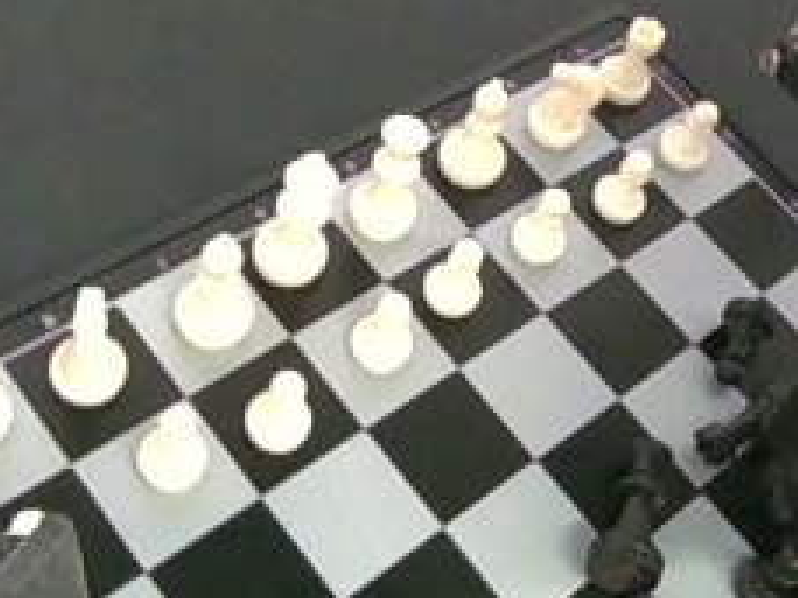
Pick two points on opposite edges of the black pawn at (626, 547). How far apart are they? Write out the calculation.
Actual size ≈ 3.1 cm
Opposite edges: (625, 596), (629, 470)
Apparent size = sqrt((629 - 625)^2 + (596 - 470)^2) = 126 px
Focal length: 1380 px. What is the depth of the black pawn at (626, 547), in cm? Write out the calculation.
Distance = focal length * actual size / apparent size = 1380 * 3.1 / 126 = 34.0 cm
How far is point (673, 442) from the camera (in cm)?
36.6
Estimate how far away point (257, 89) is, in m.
0.42
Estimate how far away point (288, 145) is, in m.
0.41
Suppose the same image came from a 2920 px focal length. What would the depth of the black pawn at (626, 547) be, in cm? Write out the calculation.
Distance = focal length * actual size / apparent size = 2920 * 3.1 / 126 = 71.8 cm
